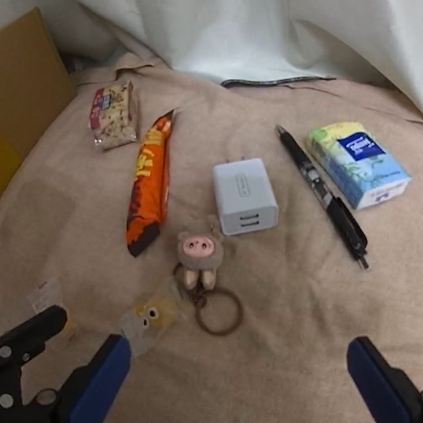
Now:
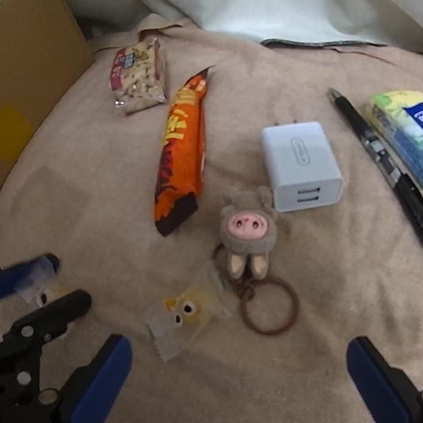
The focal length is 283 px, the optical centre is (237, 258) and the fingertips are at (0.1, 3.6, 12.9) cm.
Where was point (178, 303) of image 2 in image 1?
[145, 309]
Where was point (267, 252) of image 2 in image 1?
[215, 268]
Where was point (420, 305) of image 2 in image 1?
[349, 307]
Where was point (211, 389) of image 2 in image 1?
[173, 380]
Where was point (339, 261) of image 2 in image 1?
[276, 273]
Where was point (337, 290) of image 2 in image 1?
[274, 297]
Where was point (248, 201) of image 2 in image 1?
[200, 227]
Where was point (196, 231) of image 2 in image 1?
[160, 253]
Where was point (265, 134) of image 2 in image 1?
[215, 171]
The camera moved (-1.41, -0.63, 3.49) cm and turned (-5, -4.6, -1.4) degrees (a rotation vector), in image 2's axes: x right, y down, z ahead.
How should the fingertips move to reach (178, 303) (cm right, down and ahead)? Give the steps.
Same point in image 1: (145, 309)
Lens distortion: too large to triangulate
Estimated depth: about 13.9 cm
Right of the camera = (x - centre x) * depth / focal length = (178 - 237) * 13.9 / 283 = -2.9 cm
Down from the camera = (y - centre y) * depth / focal length = (303 - 258) * 13.9 / 283 = 2.2 cm
From the fingertips = (right, down, depth) - fingertips = (-2.9, 2.2, 13.9) - (0.1, 3.6, 12.9) = (-3.0, -1.4, 1.0) cm
Between the fingers? maybe
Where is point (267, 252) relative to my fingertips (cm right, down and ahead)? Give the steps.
Same point in image 1: (215, 268)
Lens distortion: small
Without the rotation = (215, 268) rotated by (5, 4.6, 1.4) degrees = (238, 243)
Parallax in x = 238 - 267 = -29 px
Pixels from centre = 238 - 237 = 1 px
Depth = (focal length * move right - pixels from centre * move ahead) / parallax = (283 * (-1.41) - 1 * 3.49) / (-29) = (-399.03 - 3.49) / (-29) = -402.52 / (-29) = 13.9 cm
Right of the camera = (x - centre x) * depth / focal length = (267 - 237) * 13.9 / 283 = 1.5 cm
Down from the camera = (y - centre y) * depth / focal length = (252 - 258) * 13.9 / 283 = -0.3 cm
From the fingertips = (right, down, depth) - fingertips = (1.5, -0.3, 13.9) - (0.1, 3.6, 12.9) = (1.4, -3.9, 1.0) cm
Between the fingers? no
